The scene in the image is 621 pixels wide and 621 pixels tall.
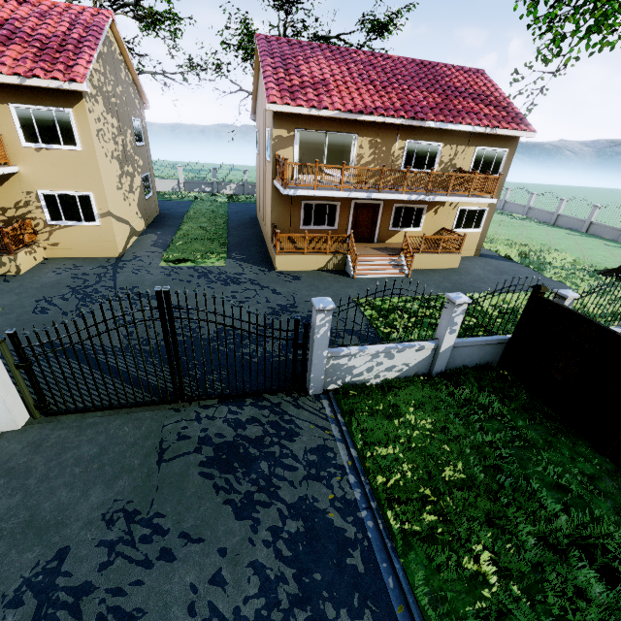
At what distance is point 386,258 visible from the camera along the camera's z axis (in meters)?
15.5

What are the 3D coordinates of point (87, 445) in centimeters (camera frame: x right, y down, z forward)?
(-432, 263, 602)

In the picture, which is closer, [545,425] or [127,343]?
[545,425]

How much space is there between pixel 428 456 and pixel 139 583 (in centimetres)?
516

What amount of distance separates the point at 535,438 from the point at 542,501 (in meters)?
1.48

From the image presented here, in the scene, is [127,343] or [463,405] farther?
[127,343]

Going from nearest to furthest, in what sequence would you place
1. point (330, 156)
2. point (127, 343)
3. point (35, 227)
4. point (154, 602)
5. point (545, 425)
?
point (154, 602), point (545, 425), point (127, 343), point (35, 227), point (330, 156)

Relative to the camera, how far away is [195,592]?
423 cm

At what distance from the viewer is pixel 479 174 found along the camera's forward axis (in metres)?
15.1

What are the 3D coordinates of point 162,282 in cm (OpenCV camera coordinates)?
(-604, -113, 1268)

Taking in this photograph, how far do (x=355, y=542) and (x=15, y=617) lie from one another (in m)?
4.54

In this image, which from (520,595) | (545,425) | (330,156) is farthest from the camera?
(330,156)

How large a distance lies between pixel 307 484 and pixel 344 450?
1090 millimetres

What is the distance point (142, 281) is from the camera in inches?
497

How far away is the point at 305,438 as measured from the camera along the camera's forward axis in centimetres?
655

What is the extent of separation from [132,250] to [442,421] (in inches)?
620

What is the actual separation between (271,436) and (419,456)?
3.03 metres

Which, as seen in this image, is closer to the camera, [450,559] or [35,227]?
[450,559]

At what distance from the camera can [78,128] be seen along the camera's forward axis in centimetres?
1216

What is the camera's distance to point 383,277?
15055 millimetres

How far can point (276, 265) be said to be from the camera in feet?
47.9

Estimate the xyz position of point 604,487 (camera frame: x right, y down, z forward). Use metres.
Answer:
(5.52, 3.32, 5.82)

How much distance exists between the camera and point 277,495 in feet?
17.9
